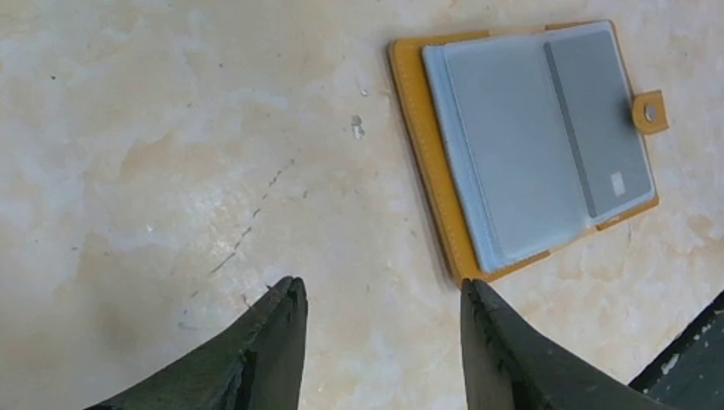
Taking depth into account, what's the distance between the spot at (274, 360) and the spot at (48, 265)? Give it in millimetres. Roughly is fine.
103mm
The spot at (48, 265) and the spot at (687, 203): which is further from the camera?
the spot at (687, 203)
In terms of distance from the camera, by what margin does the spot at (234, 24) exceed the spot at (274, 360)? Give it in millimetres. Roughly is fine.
115mm
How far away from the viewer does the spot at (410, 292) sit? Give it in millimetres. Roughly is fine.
245mm
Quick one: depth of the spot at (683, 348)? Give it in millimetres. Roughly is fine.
344mm
